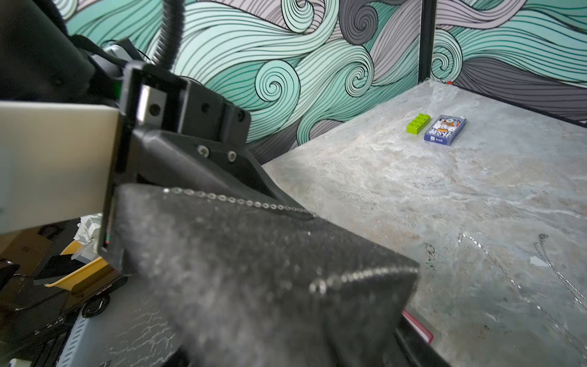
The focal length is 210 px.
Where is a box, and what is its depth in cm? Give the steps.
Position in the image: (447, 126)
Edges: (435, 121), (455, 137)
Size in pixels = √((455 − 435)² + (137 − 121)²) = 26 px
Actual size ≈ 6.5 cm
Depth = focal length × actual size ÷ size in pixels = 210 × 6.5 ÷ 26 = 52.5 cm
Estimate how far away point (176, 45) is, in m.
0.108
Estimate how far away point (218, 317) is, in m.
0.032
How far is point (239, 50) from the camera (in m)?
0.558
